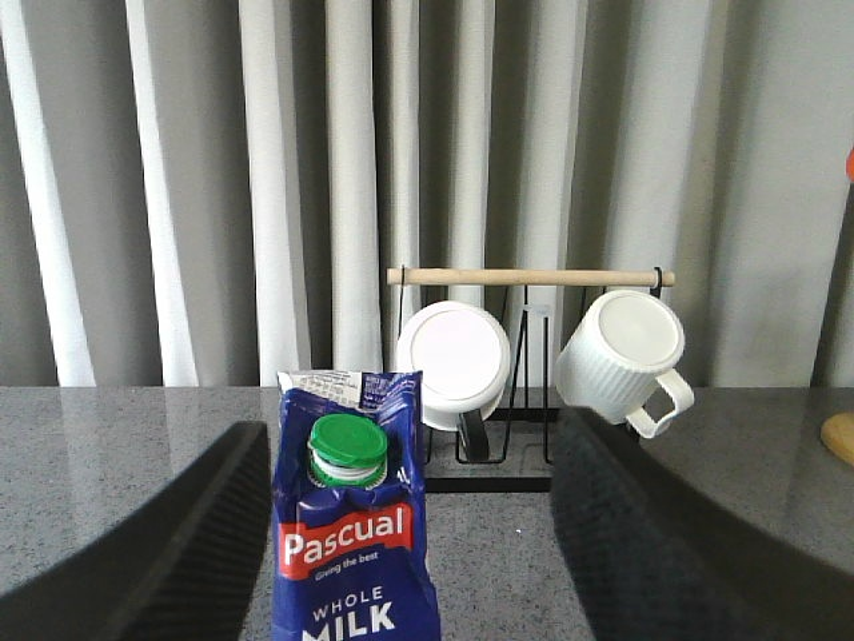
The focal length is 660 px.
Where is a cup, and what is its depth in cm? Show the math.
Location: (623, 347)
Opposite edges: (573, 334), (686, 382)
Apparent span = sqrt((686 - 573)**2 + (382 - 334)**2) = 123 px
Actual span ~ 9.0 cm
Depth = focal length * actual span / apparent span = 660 * 9.0 / 123 = 48.3 cm
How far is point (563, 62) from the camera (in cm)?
62.9
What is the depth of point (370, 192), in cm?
66.7
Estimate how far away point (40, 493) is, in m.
0.54
